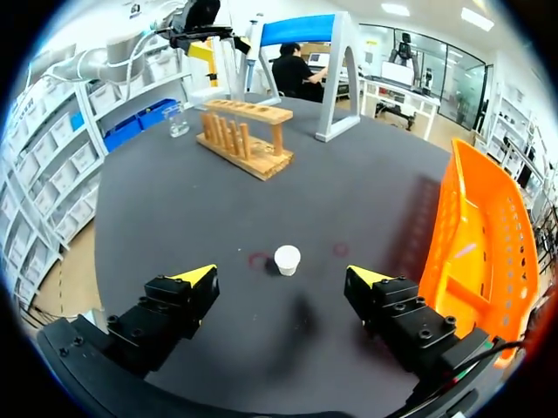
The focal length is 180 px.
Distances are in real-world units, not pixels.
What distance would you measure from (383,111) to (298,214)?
136.25 inches

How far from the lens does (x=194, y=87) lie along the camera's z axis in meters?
1.520

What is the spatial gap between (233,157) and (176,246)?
0.171m

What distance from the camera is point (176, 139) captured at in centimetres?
41.8

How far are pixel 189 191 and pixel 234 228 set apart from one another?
115 mm

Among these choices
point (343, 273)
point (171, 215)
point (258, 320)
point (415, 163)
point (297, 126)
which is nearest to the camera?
point (258, 320)

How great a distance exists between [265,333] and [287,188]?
0.179 meters

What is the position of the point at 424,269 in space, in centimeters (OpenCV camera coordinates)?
(15.3, 7.2, 14.6)

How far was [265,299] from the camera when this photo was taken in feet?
0.489

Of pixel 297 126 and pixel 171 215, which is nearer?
pixel 171 215

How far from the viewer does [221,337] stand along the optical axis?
0.402ft

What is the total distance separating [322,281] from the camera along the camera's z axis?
0.157 m

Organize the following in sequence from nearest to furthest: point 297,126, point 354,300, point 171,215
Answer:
point 354,300 → point 171,215 → point 297,126

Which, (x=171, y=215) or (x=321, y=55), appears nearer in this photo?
(x=171, y=215)

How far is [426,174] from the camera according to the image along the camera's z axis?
0.835 ft

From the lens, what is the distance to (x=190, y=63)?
132.1cm

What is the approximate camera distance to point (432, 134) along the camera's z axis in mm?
2200

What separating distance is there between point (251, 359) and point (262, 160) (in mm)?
256

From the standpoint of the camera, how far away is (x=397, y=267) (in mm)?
154

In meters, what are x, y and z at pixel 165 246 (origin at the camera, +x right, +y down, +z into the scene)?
(-0.147, 0.053, 0.192)

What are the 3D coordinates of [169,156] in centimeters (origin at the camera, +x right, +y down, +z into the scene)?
(-25.9, -10.8, 35.5)

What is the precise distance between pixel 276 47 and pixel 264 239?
344.8 centimetres

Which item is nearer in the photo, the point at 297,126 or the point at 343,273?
the point at 343,273
